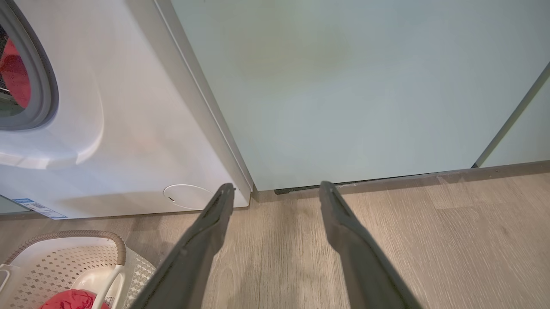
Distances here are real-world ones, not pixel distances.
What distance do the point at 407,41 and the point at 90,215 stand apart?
0.745 metres

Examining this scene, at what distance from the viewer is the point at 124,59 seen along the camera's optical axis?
21.2cm

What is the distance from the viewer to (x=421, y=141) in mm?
321

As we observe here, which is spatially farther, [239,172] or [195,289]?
[239,172]

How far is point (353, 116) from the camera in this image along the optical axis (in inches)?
11.14

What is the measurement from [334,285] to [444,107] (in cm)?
33.4

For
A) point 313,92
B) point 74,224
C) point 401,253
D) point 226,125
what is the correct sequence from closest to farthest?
point 313,92
point 226,125
point 401,253
point 74,224

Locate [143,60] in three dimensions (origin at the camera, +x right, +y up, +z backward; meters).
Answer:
(-0.138, 0.101, -0.214)

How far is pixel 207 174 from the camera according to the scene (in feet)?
1.228

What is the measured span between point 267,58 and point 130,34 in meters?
0.135

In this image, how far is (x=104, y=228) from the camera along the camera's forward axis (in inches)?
21.64

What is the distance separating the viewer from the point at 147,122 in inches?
11.06

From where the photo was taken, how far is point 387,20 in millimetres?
193

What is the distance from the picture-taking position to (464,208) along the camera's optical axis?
41.4 centimetres

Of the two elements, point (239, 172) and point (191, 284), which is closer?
point (191, 284)

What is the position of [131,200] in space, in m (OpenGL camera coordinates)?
(-0.320, -0.098, -0.459)

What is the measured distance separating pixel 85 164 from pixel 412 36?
514mm

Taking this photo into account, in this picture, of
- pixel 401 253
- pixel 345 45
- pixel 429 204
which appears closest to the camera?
pixel 345 45

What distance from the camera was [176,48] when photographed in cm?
22.2

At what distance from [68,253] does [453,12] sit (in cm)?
71.5

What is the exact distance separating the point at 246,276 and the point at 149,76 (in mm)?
379

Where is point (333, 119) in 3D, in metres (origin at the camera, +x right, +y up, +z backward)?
(0.080, 0.051, -0.285)
